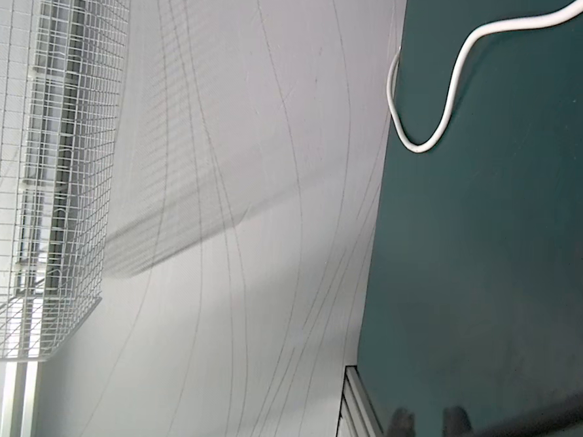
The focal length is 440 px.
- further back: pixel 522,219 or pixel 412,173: Pixel 412,173.
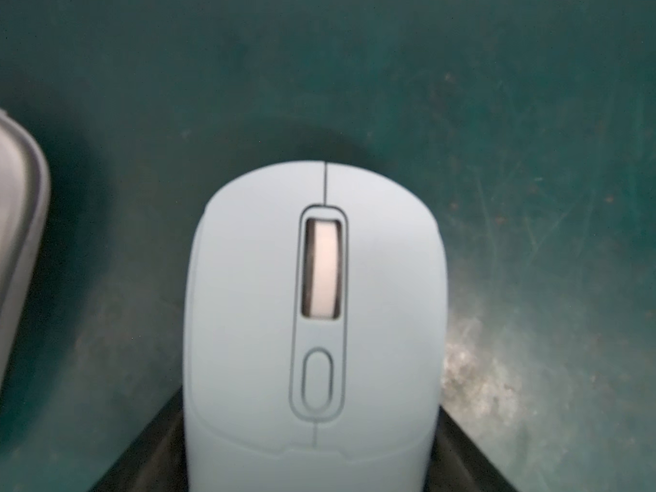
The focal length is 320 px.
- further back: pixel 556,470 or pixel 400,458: Pixel 556,470.
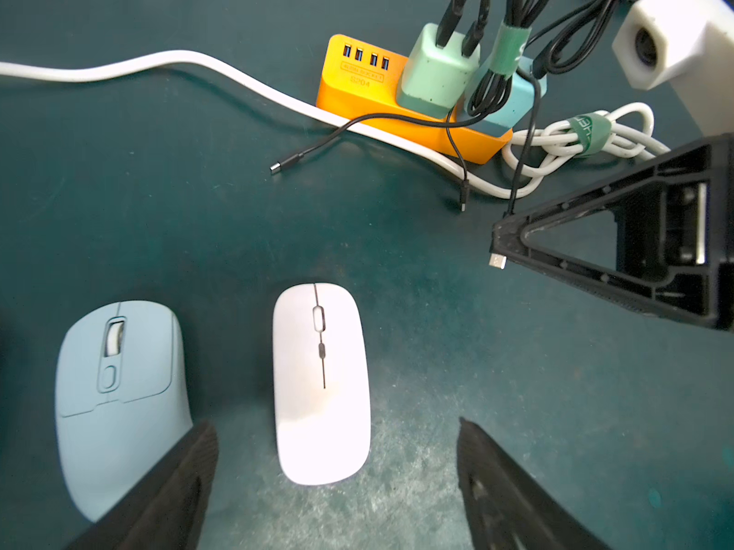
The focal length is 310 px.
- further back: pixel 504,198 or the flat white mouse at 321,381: Pixel 504,198.
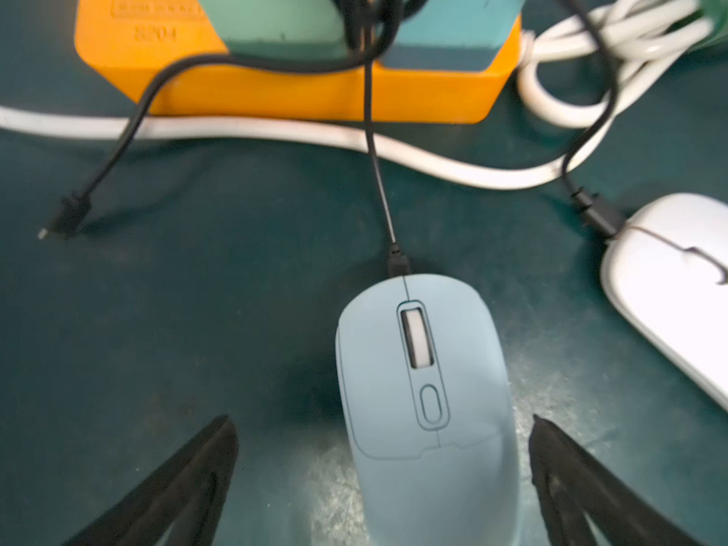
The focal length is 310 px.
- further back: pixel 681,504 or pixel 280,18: Pixel 681,504.
